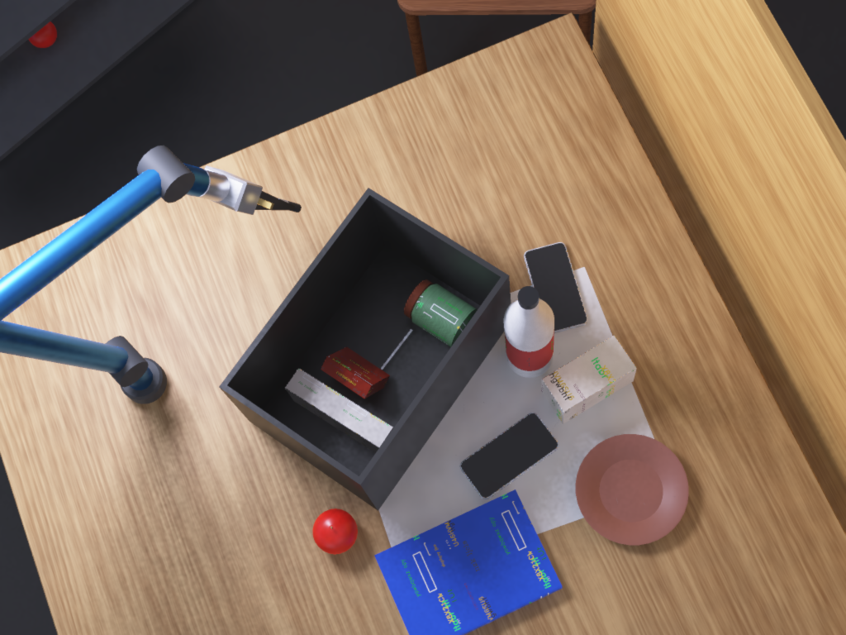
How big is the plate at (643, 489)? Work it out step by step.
Physical size ≈ 17.3 cm
Opposite edges: (576, 489), (688, 489)
Size in the image = 688 − 576 = 112 px
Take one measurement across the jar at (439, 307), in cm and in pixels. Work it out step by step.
Physical size ≈ 7.0 cm
Opposite edges: (426, 330), (449, 293)
Size in the image = √((449 − 426)² + (330 − 293)²) = 44 px
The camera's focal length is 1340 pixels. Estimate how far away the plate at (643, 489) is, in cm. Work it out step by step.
Distance = focal length × physical size / size in the image = 1340 × 17.3 / 112 = 207.0 cm
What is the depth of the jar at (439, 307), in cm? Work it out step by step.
Distance = focal length × physical size / size in the image = 1340 × 7.0 / 44 = 213.2 cm
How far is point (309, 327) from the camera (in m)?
2.155
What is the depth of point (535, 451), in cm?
212.5
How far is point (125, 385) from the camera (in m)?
2.095
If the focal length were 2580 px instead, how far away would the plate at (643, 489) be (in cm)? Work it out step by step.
Distance = focal length × physical size / size in the image = 2580 × 17.3 / 112 = 398.5 cm
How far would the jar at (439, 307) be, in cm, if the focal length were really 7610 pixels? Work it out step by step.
Distance = focal length × physical size / size in the image = 7610 × 7.0 / 44 = 1210.7 cm
